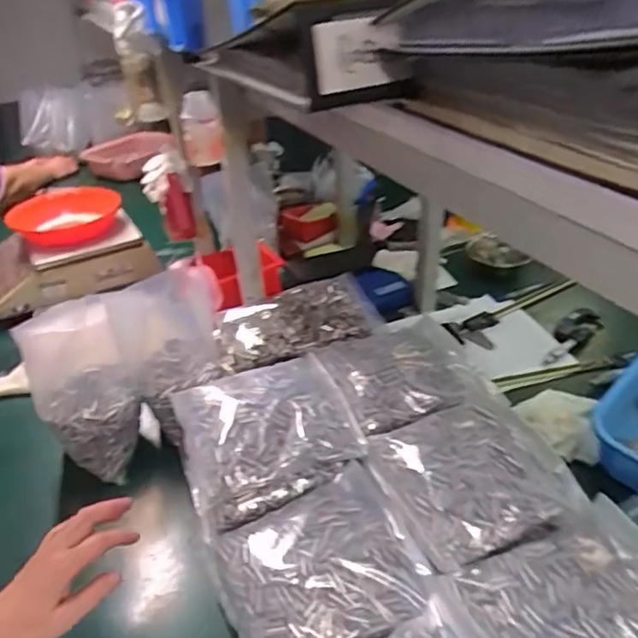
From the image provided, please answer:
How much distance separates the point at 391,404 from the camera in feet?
2.12

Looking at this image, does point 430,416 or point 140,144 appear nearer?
point 430,416

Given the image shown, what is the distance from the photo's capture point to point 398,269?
1080 mm

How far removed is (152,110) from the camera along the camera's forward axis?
33.94 inches

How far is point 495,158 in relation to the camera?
1.082 feet

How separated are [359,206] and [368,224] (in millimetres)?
58

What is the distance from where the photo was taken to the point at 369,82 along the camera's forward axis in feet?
1.38

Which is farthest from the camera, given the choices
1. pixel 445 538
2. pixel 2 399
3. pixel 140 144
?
pixel 140 144

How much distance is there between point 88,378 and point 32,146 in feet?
4.12

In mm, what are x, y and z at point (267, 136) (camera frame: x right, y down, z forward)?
(-150, -529, 1622)

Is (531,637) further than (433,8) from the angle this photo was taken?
Yes

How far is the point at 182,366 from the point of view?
2.492 feet

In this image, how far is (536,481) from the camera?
56.0 cm

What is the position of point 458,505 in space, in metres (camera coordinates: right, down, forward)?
(0.129, 0.172, 0.516)

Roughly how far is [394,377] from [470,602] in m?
0.26

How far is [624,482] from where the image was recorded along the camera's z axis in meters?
0.71

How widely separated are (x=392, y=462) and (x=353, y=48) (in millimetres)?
386

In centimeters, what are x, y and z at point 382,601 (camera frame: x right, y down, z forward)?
(5.8, 25.9, 51.4)

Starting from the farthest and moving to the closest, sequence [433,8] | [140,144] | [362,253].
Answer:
[140,144]
[362,253]
[433,8]

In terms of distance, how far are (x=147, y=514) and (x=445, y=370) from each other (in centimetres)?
41.6

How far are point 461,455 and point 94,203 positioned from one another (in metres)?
0.87

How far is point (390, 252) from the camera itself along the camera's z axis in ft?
3.65

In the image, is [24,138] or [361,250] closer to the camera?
[361,250]
